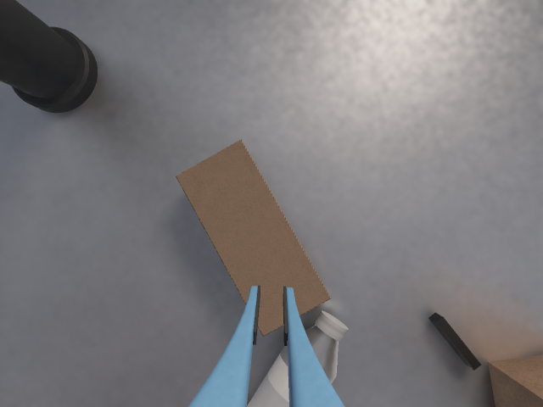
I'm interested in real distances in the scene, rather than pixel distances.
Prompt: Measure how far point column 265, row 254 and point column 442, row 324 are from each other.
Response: 19.0 cm.

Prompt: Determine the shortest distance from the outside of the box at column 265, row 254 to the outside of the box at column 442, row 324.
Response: 11.2 cm.

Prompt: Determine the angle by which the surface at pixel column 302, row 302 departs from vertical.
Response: 90°.

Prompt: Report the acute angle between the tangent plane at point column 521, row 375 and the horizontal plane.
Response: 90°.

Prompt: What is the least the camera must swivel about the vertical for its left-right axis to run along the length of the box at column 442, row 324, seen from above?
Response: 52°.

